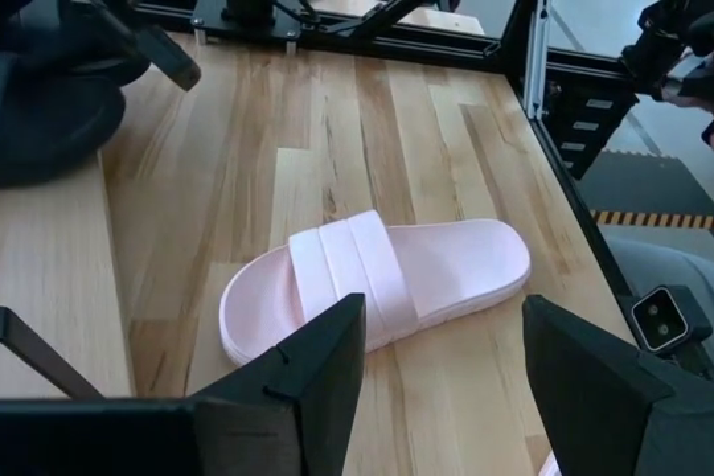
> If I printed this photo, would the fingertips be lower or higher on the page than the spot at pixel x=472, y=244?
lower
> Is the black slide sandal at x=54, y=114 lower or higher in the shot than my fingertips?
higher
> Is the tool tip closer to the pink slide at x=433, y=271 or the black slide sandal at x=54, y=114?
the pink slide
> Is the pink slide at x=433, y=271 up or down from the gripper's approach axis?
down
